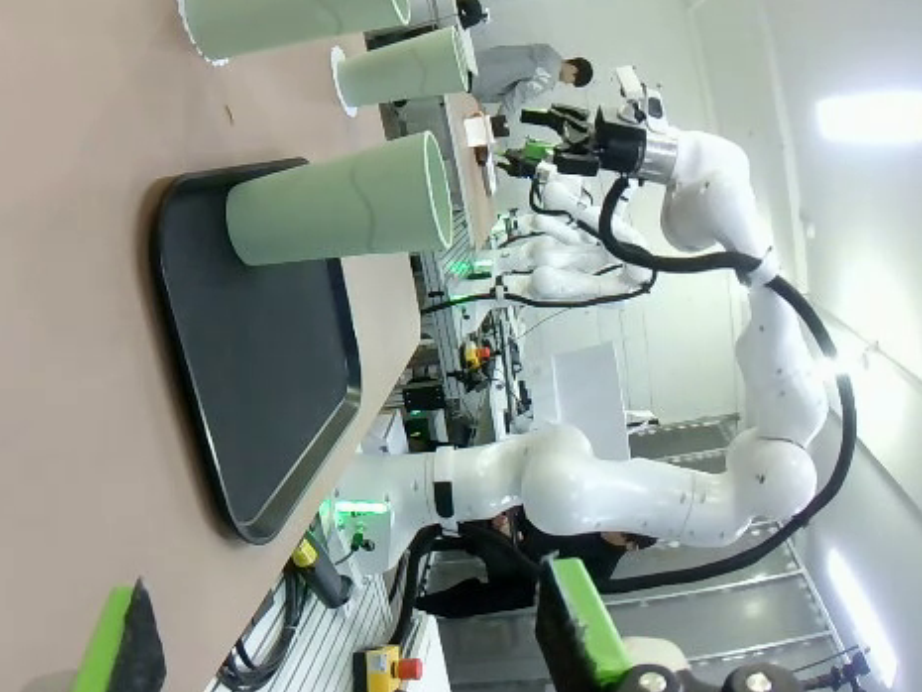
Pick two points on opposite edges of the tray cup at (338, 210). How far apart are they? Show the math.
Real size ≈ 6.8 cm
Endpoints: (332, 161), (344, 255)
Size in pixels = √((344 − 332)² + (255 − 161)²) = 95 px
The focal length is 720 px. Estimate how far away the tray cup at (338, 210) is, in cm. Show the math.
Depth = focal length × real size / size in pixels = 720 × 6.8 / 95 = 51.5 cm
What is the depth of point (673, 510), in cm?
93.8
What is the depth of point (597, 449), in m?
2.470
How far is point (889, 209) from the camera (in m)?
2.451
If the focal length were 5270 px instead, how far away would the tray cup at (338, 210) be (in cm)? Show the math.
Depth = focal length × real size / size in pixels = 5270 × 6.8 / 95 = 377.2 cm
